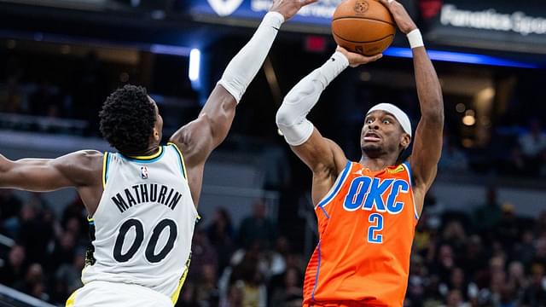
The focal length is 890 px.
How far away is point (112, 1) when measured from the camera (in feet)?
40.0

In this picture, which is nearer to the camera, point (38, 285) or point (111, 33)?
point (38, 285)

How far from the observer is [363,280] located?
16.4 ft

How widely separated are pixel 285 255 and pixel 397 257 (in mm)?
7970

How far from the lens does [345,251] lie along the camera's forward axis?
510 centimetres

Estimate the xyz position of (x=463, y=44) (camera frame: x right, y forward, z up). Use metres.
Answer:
(2.78, 12.97, 1.59)

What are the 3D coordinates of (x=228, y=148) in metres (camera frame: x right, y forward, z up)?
(-0.82, 16.19, 0.09)

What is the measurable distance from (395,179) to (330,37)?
7.55m

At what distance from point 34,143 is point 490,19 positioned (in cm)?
796

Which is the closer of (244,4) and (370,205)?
(370,205)

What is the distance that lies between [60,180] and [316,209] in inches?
69.6

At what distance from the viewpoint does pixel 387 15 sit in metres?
5.58

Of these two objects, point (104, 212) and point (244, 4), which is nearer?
point (104, 212)

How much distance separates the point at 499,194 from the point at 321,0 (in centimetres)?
668

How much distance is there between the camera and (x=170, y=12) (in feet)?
40.2

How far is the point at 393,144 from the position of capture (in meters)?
5.52

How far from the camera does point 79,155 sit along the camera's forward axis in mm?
4215

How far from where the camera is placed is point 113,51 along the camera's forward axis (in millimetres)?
20000

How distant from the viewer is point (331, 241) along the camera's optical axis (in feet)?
17.0

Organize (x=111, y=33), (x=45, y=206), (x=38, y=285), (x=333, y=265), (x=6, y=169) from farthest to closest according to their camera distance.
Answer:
(x=111, y=33) → (x=45, y=206) → (x=38, y=285) → (x=333, y=265) → (x=6, y=169)

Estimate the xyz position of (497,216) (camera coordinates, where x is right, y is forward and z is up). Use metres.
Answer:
(3.92, 15.48, -1.09)

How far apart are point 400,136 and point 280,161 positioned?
10474 millimetres

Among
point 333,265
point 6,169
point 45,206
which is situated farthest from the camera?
point 45,206
